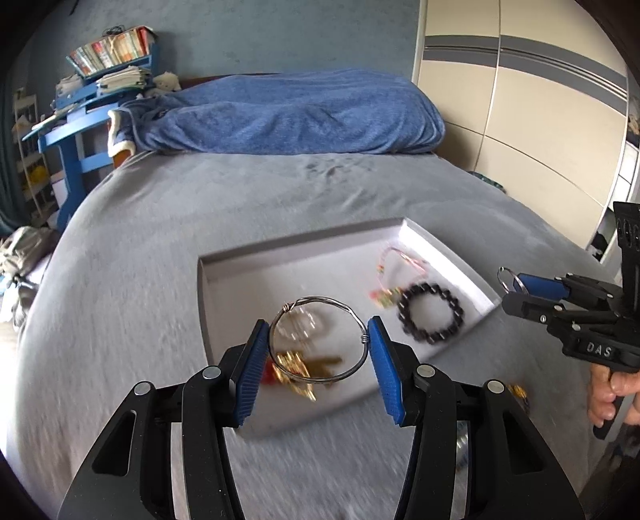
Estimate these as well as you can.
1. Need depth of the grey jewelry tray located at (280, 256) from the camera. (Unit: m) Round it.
about 0.29 m
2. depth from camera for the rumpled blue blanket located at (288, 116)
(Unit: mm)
about 775 mm
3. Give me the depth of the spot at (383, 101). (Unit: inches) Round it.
about 33 in
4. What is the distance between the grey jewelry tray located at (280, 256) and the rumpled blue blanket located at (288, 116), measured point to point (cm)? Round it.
about 72 cm
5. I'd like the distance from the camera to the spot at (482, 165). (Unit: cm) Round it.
about 122 cm
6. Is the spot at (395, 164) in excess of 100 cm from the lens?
no
